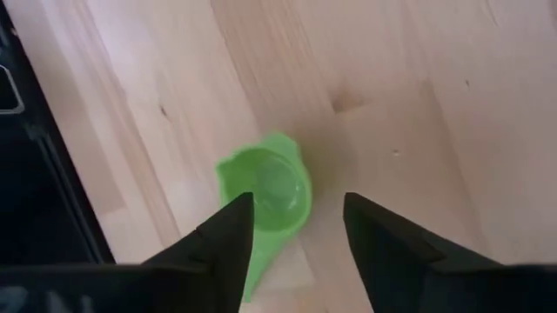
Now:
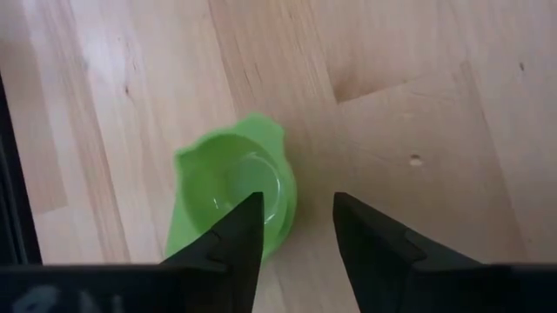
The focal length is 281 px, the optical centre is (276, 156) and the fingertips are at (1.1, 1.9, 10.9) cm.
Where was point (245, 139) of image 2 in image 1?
[270, 151]
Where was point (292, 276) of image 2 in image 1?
[317, 247]
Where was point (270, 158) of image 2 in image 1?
[290, 163]
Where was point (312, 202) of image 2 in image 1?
[323, 190]
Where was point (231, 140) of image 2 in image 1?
[260, 151]
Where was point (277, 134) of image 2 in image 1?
[293, 147]
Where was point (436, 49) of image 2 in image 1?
[405, 71]
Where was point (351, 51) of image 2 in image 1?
[342, 73]
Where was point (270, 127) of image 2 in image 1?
[287, 142]
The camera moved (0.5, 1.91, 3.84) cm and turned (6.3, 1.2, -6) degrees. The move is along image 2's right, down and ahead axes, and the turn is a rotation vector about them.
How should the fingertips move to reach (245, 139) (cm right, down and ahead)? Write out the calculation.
In image 1: (270, 151)
Lens distortion: small
Without the rotation = (270, 151) rotated by (-6.3, -1.2, 6) degrees = (263, 181)
Disparity in y = 181 - 139 = 42 px
Pixels from centre = 181 - 156 = 25 px
Depth = (focal length · move down - pixels from centre · move ahead) / disparity = (281 · 1.91 - 25 · 3.84) / 42 = (536.71 - 96) / 42 = 440.71 / 42 = 10.5 cm
Right of the camera = (x - centre x) · depth / focal length = (245 - 276) · 10.5 / 281 = -1.2 cm
Down from the camera = (y - centre y) · depth / focal length = (139 - 156) · 10.5 / 281 = -0.6 cm
Offset = (right, down, depth) - fingertips = (-1.2, -0.6, 10.5) - (1.1, 1.9, 10.9) = (-2.3, -2.5, -0.4) cm
If I closed now, would that point be between the fingertips? no
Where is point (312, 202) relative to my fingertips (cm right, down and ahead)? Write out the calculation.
In image 1: (323, 190)
Lens distortion: small
Without the rotation = (323, 190) rotated by (-6.3, -1.2, 6) degrees = (312, 226)
Disparity in y = 226 - 202 = 24 px
Pixels from centre = 226 - 156 = 70 px
Depth = (focal length · move down - pixels from centre · move ahead) / disparity = (281 · 1.91 - 70 · 3.84) / 24 = (536.71 - 268.8) / 24 = 267.91 / 24 = 11.2 cm
Right of the camera = (x - centre x) · depth / focal length = (312 - 276) · 11.2 / 281 = 1.4 cm
Down from the camera = (y - centre y) · depth / focal length = (202 - 156) · 11.2 / 281 = 1.8 cm
Offset = (right, down, depth) - fingertips = (1.4, 1.8, 11.2) - (1.1, 1.9, 10.9) = (0.3, -0.1, 0.3) cm
If I closed now, would that point be between the fingertips? yes
